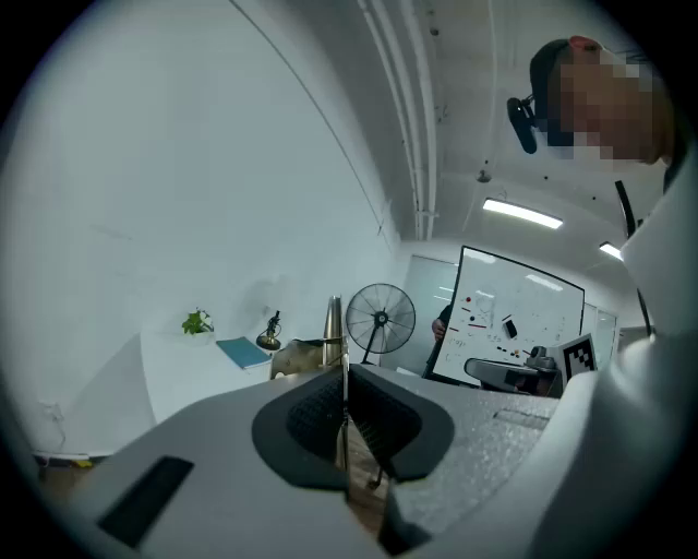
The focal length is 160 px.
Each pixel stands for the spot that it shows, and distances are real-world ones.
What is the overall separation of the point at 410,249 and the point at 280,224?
2.861 meters

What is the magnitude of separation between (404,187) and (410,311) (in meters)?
2.293

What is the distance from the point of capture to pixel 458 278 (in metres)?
1.034

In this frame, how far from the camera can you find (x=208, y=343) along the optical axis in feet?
1.814

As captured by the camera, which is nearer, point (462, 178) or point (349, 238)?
point (349, 238)

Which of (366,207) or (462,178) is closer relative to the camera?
(366,207)

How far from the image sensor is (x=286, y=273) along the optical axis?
96.6 cm

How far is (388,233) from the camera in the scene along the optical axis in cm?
252.4

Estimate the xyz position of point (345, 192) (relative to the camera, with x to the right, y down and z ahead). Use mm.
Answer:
(-36, -743, 1304)

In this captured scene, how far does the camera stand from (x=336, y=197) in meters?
1.220

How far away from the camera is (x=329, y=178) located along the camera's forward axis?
1.100 metres

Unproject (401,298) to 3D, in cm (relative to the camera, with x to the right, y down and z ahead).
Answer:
(57.8, 20.5, 176.1)

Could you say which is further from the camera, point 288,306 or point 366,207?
point 366,207

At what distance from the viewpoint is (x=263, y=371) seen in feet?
1.798

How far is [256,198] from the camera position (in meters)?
0.689

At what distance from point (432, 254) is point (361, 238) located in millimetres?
1953

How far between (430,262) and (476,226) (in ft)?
4.282

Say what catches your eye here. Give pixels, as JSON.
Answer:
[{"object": "thin blade", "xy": [336, 320]}]
